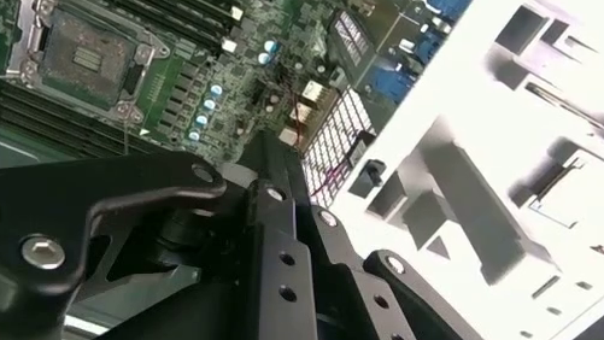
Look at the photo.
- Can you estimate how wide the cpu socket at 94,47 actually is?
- It's about 8.9cm across.
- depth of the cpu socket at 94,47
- Maybe 33.5cm.
